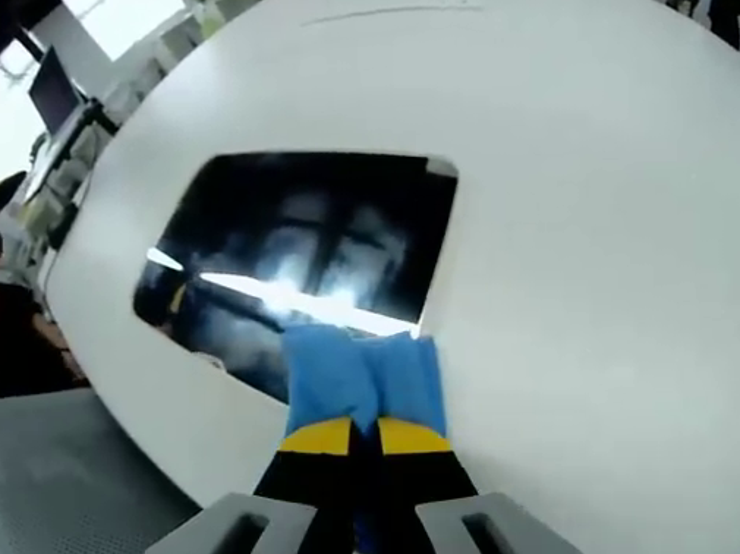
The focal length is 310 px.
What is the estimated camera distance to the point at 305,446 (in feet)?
0.274

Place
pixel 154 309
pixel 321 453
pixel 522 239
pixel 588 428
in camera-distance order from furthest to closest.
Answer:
pixel 154 309
pixel 522 239
pixel 588 428
pixel 321 453

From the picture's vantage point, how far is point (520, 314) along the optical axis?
0.431 ft

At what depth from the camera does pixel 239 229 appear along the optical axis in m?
0.193

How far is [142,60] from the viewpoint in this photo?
2676 millimetres

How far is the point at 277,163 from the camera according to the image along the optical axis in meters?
0.212

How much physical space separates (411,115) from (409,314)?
150 millimetres

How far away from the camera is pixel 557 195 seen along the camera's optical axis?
14.9 cm

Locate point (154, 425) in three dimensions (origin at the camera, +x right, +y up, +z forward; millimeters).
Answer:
(-144, -102, 154)

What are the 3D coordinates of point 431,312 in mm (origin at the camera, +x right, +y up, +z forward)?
(29, -17, 142)

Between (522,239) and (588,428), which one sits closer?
(588,428)

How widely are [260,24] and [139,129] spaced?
35.6 centimetres

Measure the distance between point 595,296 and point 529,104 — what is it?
0.150 m

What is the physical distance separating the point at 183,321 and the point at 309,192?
0.391 feet

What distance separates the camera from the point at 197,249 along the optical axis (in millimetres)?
198

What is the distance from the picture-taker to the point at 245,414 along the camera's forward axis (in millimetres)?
143

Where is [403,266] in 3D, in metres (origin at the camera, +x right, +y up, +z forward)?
(0.017, 0.005, 0.150)

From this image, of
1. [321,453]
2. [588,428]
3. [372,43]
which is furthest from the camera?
[372,43]

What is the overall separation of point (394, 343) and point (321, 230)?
85 millimetres

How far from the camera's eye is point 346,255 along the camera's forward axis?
161 millimetres

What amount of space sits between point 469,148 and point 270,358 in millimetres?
171

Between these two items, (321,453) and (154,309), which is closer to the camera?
(321,453)

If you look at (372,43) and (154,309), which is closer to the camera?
(154,309)
